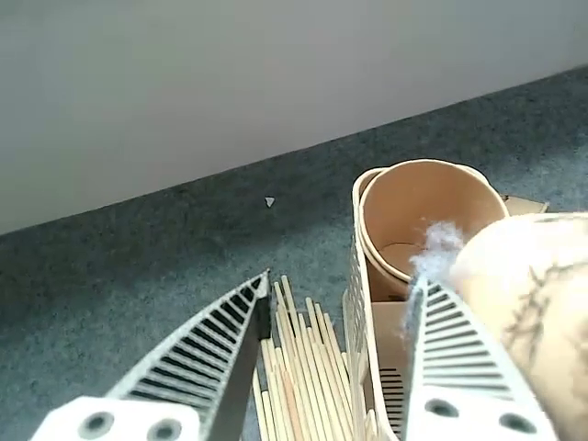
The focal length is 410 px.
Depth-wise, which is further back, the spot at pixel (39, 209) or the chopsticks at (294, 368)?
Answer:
The spot at pixel (39, 209)
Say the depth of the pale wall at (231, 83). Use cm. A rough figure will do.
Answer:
36cm
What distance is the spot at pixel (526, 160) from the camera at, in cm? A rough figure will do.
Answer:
42cm
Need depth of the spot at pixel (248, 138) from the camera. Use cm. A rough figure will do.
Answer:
42cm
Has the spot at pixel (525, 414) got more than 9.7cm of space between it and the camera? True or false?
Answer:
False
